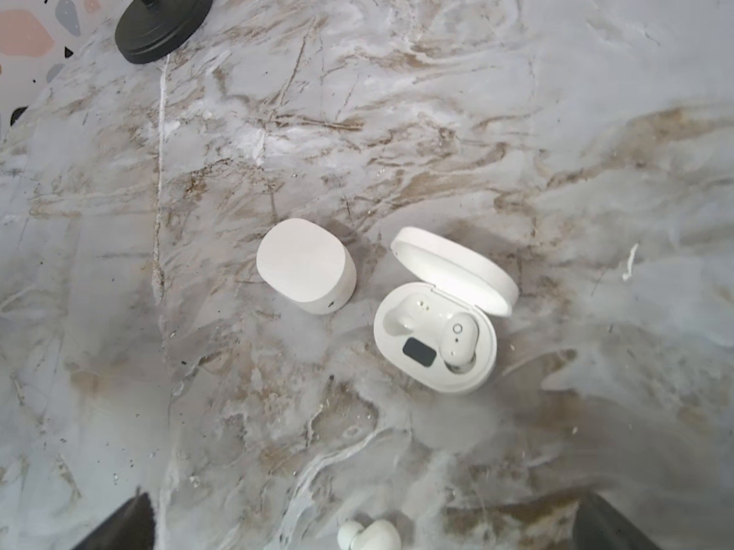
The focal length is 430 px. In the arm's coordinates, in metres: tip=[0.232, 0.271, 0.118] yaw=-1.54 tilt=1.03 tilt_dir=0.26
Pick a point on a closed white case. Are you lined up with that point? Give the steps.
Closed white case: at (305, 264)
Spot straight below the gripper: (449, 526)
Gap right in the image ≈ -0.058 m
Gap up in the image ≈ 0.116 m
Image right, in the arm's axes = (cos(yaw), sin(yaw)) = (cos(-1.54), sin(-1.54)) = (0.031, -1.000)
Image up, in the arm's axes = (-sin(yaw), cos(yaw)) = (1.000, 0.031)
Move = gap right · image right + gap up · image up = -0.058 · (0.031, -1.000) + 0.116 · (1.000, 0.031) = (0.114, 0.062) m
Target = tip + move = (0.232, 0.271) + (0.114, 0.062) = (0.346, 0.333) m
Distance to move = √(0.114² + 0.062²) = 0.130 m
Lined up (within 0.02 m)? 0.130 ≥ 0.02, so no
